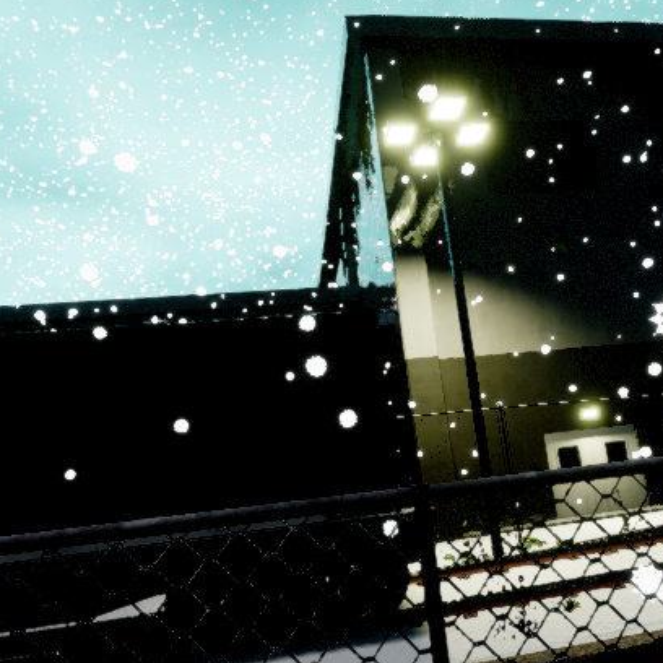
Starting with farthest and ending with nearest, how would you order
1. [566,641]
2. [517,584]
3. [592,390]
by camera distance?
[592,390], [517,584], [566,641]

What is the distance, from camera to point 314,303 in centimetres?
2492

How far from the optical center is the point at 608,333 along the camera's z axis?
1570 centimetres

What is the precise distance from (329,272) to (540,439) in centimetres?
2233

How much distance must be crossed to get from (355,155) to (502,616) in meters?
22.8

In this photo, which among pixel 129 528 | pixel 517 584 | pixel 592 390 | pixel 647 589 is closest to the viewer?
pixel 129 528

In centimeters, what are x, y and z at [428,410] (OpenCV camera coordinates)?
(273, 222, 1421)

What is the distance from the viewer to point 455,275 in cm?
1173

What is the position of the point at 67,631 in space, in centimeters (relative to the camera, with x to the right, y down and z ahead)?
(-390, 447, 770)

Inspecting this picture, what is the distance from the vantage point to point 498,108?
17.6 metres

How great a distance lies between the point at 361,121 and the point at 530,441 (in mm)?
13407

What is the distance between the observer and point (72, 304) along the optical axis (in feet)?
79.1

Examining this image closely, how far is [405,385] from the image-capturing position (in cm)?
1479

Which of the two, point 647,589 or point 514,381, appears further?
point 514,381

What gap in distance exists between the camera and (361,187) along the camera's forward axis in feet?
75.5

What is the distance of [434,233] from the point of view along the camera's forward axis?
1622cm

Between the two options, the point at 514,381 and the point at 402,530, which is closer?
the point at 402,530

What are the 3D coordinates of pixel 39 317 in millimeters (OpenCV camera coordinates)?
(-5267, -206, 10036)

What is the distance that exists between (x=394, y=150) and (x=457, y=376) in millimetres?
7136

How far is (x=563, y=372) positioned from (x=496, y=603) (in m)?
10.9

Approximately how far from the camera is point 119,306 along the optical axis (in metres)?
24.2

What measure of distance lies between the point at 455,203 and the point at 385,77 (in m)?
4.49

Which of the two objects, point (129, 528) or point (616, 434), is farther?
point (616, 434)
